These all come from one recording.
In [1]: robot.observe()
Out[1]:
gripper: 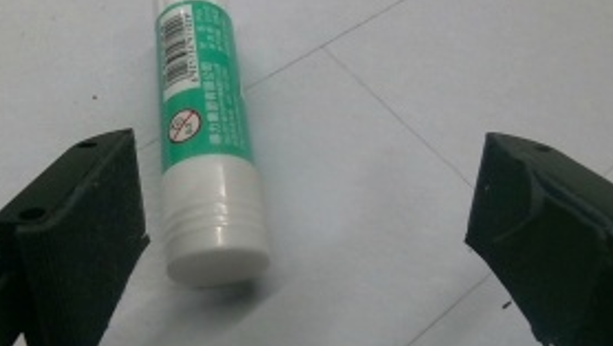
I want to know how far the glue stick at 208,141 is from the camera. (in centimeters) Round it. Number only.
12
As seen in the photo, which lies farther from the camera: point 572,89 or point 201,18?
point 572,89
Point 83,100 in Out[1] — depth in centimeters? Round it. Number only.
15
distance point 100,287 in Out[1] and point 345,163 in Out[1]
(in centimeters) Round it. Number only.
8
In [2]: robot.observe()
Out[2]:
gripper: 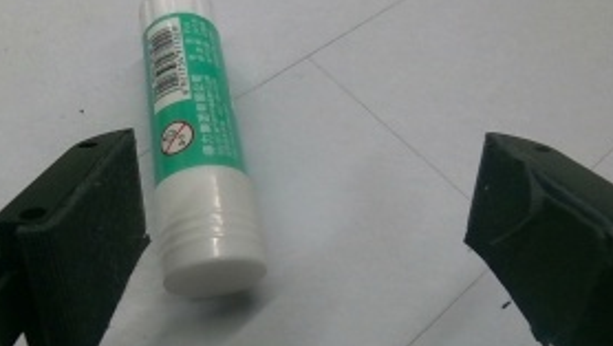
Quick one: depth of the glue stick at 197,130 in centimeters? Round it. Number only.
12
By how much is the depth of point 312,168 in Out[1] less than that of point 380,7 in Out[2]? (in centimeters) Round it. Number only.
4
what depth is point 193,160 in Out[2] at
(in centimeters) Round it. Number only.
12
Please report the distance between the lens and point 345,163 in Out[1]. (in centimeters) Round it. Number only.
15
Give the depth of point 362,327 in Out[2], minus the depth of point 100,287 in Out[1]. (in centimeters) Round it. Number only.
4
